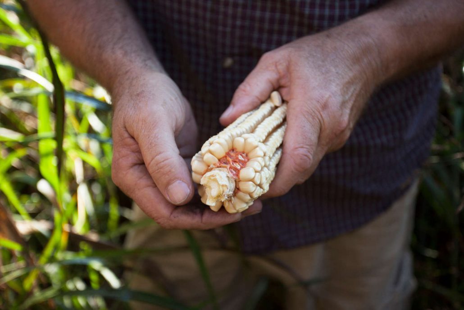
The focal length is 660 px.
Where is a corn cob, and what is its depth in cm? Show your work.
Position in the image: (241, 157)
Edge pixels: (207, 205), (281, 97)
Apparent size = sqrt((281 - 207)^2 + (205 - 97)^2) = 131 px
Physical size ≈ 8.5 cm
Distance from the camera = focal length * physical size / apparent size = 660 * 8.5 / 131 = 42.8 cm
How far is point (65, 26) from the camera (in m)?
0.58
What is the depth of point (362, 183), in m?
0.63
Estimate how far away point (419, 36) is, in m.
0.54
